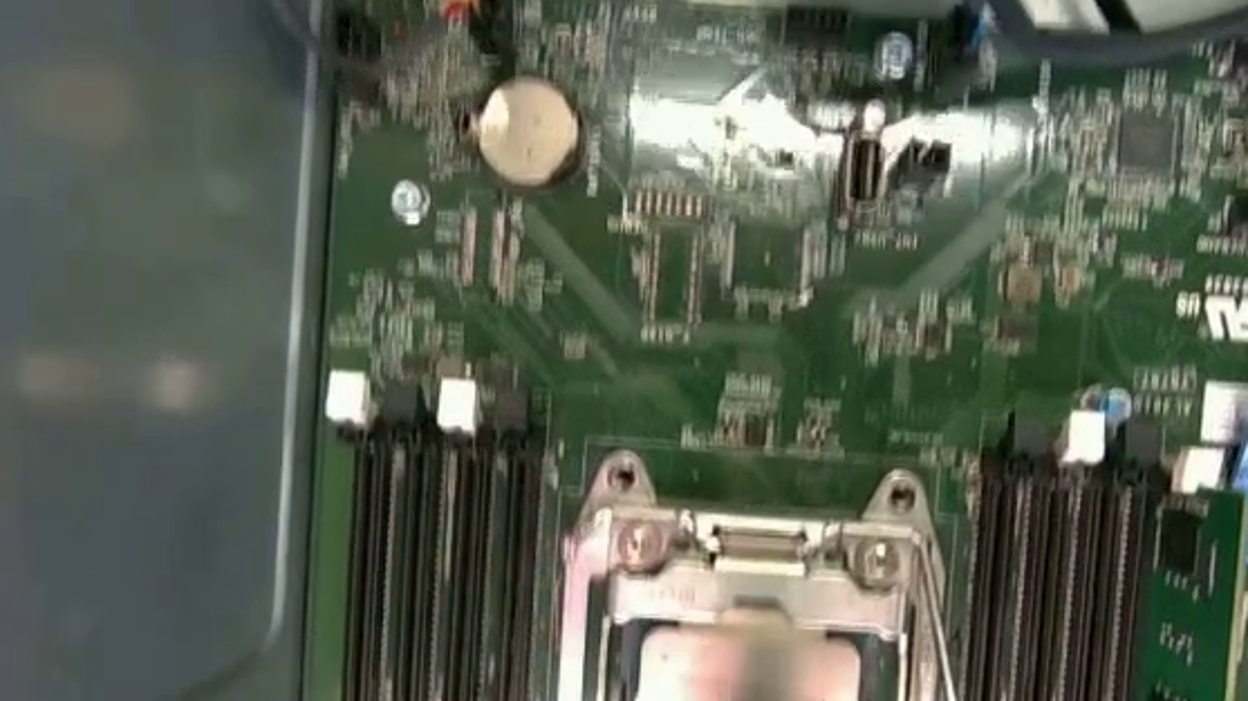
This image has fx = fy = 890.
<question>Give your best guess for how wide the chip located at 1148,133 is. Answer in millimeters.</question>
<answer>about 11 millimeters</answer>
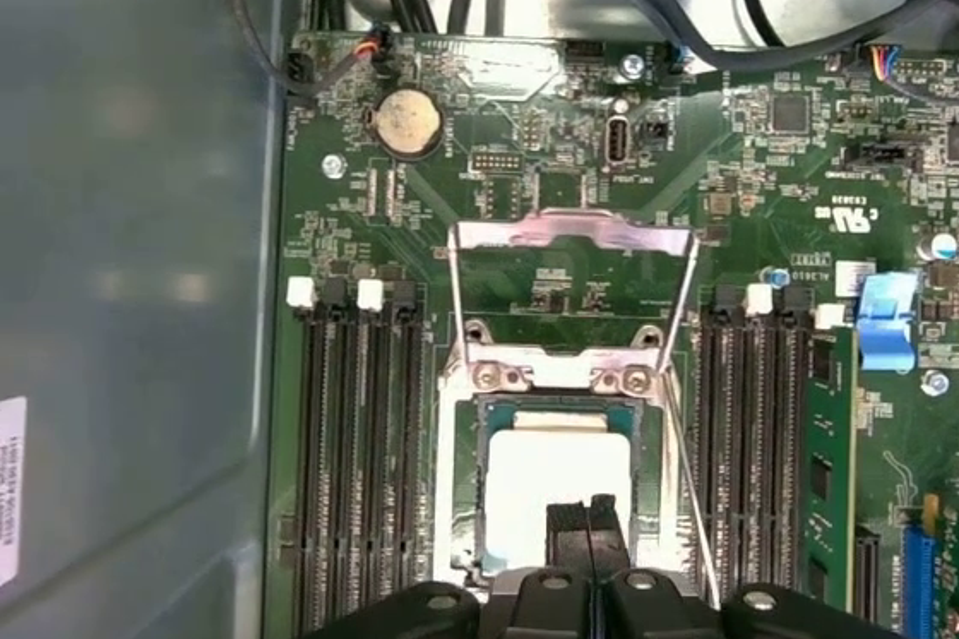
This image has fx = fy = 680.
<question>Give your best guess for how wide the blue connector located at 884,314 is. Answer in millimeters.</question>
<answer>about 17 millimeters</answer>
